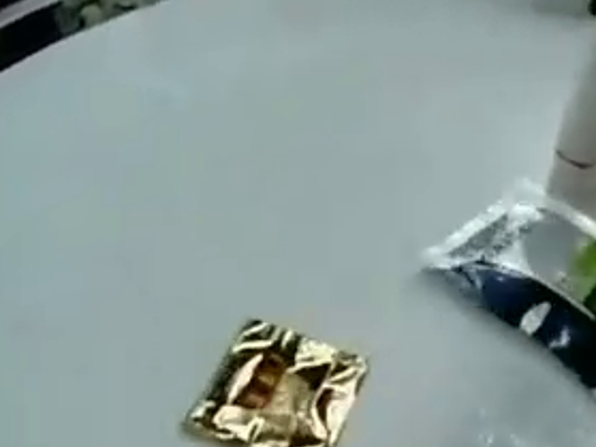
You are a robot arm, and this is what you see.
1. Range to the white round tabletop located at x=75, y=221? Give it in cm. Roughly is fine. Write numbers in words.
twenty-nine centimetres
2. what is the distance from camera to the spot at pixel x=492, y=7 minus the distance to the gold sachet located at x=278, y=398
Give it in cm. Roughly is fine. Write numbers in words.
fifty-five centimetres
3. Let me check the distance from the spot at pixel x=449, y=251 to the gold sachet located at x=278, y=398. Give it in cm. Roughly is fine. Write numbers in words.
twelve centimetres
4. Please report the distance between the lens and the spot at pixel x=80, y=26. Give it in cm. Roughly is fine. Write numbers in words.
two hundred sixty-seven centimetres
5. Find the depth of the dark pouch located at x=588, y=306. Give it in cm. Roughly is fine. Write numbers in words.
nineteen centimetres
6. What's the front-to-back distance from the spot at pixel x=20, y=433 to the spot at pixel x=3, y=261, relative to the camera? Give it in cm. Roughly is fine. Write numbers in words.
ten centimetres
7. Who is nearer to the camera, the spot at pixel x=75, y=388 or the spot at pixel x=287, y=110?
the spot at pixel x=75, y=388
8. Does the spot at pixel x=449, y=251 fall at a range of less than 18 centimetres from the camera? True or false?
false
